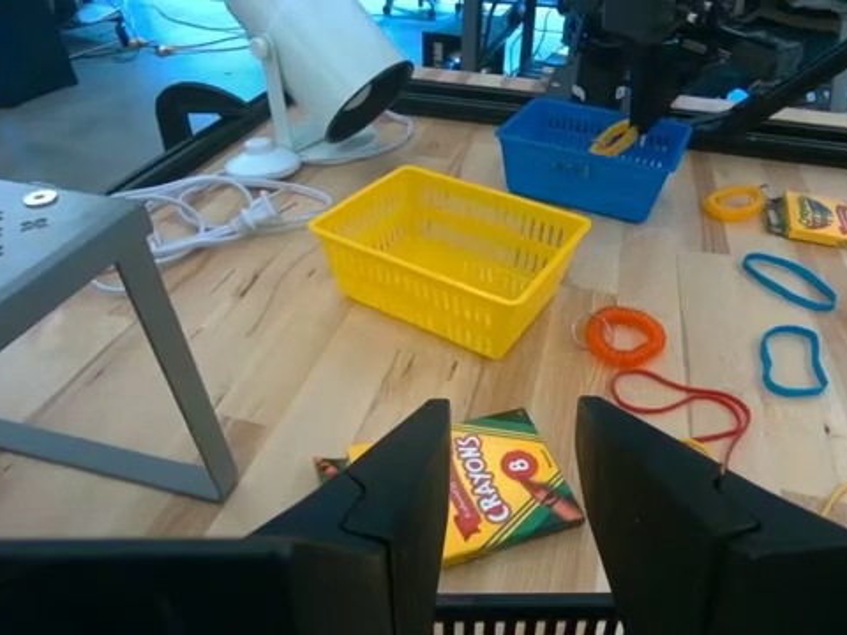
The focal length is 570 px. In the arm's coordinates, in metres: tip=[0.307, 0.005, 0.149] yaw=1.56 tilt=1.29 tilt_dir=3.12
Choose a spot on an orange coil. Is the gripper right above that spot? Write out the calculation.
Orange coil: pixel (614, 316)
Spot straight below the gripper: below the picture
Offset right in the picture: about 0.092 m
Offset up in the picture: about 0.238 m
Picture right, in the arm's axes = (cos(yaw), sin(yaw)) = (cos(1.56), sin(1.56)) = (0.011, 1.000)
Picture up, in the arm's axes = (-sin(yaw), cos(yaw)) = (-1.000, 0.011)
Move = offset right * picture right + offset up * picture up = 0.092 * (0.011, 1.000) + 0.238 * (-1.000, 0.011) = (-0.237, 0.095) m
Goal = tip + move = (0.307, 0.005) + (-0.237, 0.095) = (0.070, 0.100) m
Distance to move = sqrt((-0.237)^2 + 0.095^2) = 0.255 m
Lined up (within 0.02 m)? 0.255 >= 0.02, so no
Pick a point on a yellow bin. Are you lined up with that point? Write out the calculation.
Yellow bin: pixel (450, 253)
Spot straight below the gripper: below the picture
Offset right in the picture: about -0.020 m
Offset up in the picture: about 0.310 m
Picture right, in the arm's axes = (cos(yaw), sin(yaw)) = (cos(1.56), sin(1.56)) = (0.011, 1.000)
Picture up, in the arm's axes = (-sin(yaw), cos(yaw)) = (-1.000, 0.011)
Move = offset right * picture right + offset up * picture up = -0.020 * (0.011, 1.000) + 0.310 * (-1.000, 0.011) = (-0.310, -0.017) m
Goal = tip + move = (0.307, 0.005) + (-0.310, -0.017) = (-0.003, -0.012) m
Distance to move = sqrt((-0.310)^2 + (-0.017)^2) = 0.310 m
Lined up (within 0.02 m)? 0.310 >= 0.02, so no
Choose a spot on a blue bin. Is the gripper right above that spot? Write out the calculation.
Blue bin: pixel (556, 173)
Spot straight below the gripper: below the picture
Offset right in the picture: about 0.068 m
Offset up in the picture: about 0.396 m
Picture right, in the arm's axes = (cos(yaw), sin(yaw)) = (cos(1.56), sin(1.56)) = (0.011, 1.000)
Picture up, in the arm's axes = (-sin(yaw), cos(yaw)) = (-1.000, 0.011)
Move = offset right * picture right + offset up * picture up = 0.068 * (0.011, 1.000) + 0.396 * (-1.000, 0.011) = (-0.395, 0.072) m
Goal = tip + move = (0.307, 0.005) + (-0.395, 0.072) = (-0.088, 0.077) m
Distance to move = sqrt((-0.395)^2 + 0.072^2) = 0.402 m
Lined up (within 0.02 m)? 0.402 >= 0.02, so no
